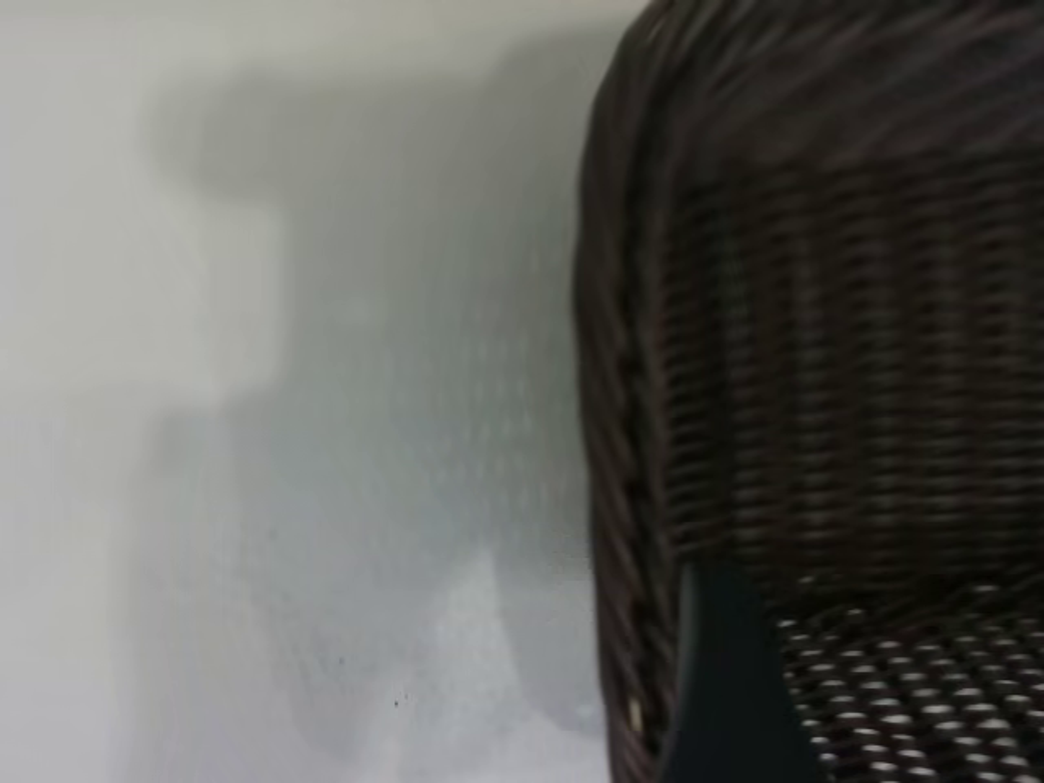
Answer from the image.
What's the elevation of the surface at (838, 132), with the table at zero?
Approximately 3.2cm.

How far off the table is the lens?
Approximately 27.9cm.

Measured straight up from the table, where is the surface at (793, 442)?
Approximately 1.5cm.

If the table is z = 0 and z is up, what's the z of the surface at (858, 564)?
Approximately 1.6cm.

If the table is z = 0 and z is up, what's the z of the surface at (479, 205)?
Approximately 0.0cm.

